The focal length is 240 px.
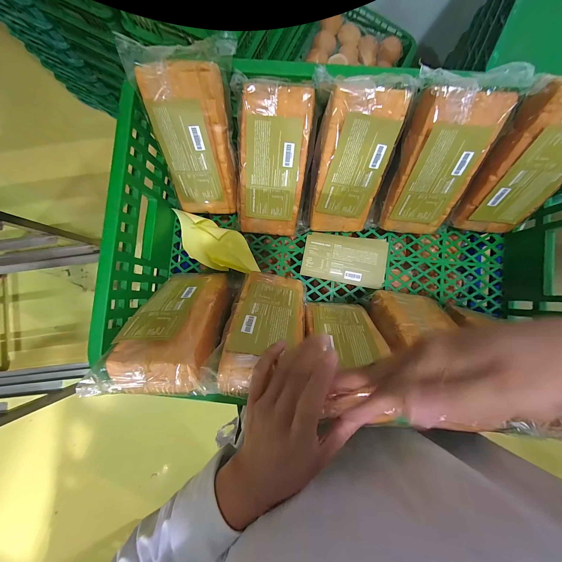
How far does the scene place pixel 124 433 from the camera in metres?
1.540

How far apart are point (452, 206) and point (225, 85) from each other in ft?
1.154

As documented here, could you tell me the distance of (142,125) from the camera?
13.03 inches

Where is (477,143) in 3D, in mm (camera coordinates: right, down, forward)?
(233, -163, 288)

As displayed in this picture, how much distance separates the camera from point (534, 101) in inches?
10.37

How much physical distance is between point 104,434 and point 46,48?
77.20 inches

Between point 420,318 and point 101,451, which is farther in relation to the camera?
point 101,451

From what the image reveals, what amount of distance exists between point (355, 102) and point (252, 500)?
0.419 metres

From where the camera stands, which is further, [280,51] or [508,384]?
[280,51]

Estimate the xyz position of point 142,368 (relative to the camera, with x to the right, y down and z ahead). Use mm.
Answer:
(-138, 87, 242)

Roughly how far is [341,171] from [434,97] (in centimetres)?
11.9

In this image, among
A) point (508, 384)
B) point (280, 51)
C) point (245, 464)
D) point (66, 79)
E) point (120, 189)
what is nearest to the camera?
point (508, 384)

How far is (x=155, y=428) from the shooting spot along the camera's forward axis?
5.511ft

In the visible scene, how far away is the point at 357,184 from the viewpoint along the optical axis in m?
0.335

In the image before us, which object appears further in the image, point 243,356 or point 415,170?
point 415,170

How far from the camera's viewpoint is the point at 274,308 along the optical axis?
316mm

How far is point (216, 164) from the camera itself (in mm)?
337

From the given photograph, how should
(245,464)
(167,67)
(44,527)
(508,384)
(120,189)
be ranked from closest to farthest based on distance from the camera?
(508,384)
(245,464)
(167,67)
(120,189)
(44,527)

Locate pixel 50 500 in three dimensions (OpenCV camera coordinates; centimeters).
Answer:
(-129.7, 123.4, 136.3)

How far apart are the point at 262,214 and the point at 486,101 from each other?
0.950 ft

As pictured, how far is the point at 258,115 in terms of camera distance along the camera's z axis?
0.298 m

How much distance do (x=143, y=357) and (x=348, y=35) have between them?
130.1 cm

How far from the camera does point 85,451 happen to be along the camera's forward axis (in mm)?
1395
